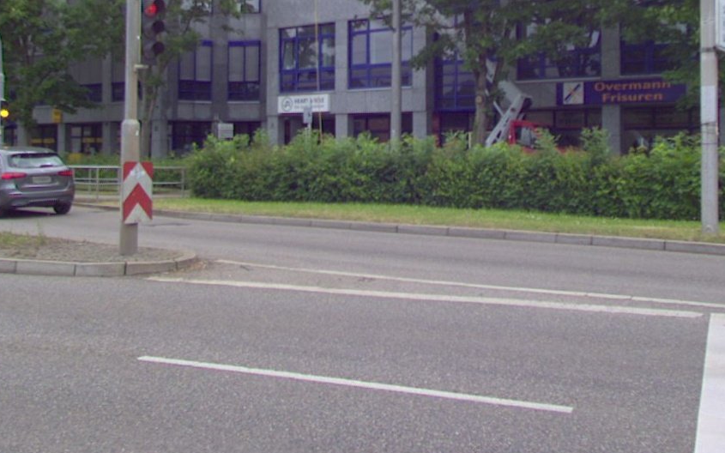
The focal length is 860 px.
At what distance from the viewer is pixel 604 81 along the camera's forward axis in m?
27.9

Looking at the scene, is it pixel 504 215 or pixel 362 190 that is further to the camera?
pixel 362 190

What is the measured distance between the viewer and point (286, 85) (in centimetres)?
3632

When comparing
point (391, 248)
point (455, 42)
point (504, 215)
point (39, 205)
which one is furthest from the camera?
point (455, 42)

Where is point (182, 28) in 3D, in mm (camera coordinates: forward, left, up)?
(36345, 7777, 8264)

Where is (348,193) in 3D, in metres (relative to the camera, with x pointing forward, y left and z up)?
(21.16, 0.33, 0.80)

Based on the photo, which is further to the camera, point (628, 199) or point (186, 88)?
point (186, 88)

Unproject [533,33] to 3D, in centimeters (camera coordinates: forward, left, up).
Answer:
(2541, -519, 565)

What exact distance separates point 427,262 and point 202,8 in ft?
93.3

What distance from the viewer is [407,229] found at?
45.7 feet

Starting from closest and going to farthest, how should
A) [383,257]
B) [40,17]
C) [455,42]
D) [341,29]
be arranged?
[383,257], [455,42], [341,29], [40,17]

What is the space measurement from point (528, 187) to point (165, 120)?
2658 cm

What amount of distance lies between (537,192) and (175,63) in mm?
19824

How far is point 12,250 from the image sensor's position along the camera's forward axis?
37.8 ft

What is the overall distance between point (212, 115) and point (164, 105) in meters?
2.52

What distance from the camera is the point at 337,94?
113ft

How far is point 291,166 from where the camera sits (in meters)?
22.5

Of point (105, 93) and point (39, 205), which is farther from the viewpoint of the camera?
point (105, 93)

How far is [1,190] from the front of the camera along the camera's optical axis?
60.6 ft

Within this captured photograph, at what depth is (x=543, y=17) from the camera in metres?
24.9

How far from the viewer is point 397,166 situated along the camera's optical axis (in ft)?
66.6

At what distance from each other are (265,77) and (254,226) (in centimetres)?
2652

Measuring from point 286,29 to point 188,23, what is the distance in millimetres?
4291
